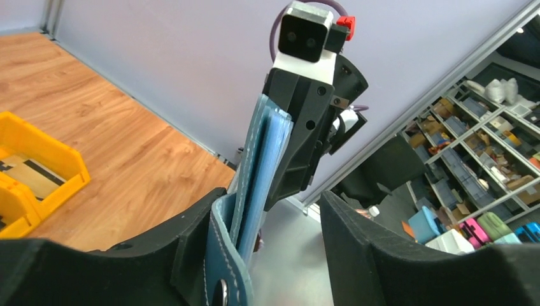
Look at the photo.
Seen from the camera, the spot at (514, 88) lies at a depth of 186.3 inches.
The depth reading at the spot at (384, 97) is 32.4 inches.
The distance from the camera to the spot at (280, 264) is 30.7 inches.
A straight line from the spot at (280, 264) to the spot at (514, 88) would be 233.1 inches long.
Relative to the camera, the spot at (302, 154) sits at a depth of 9.6 inches.
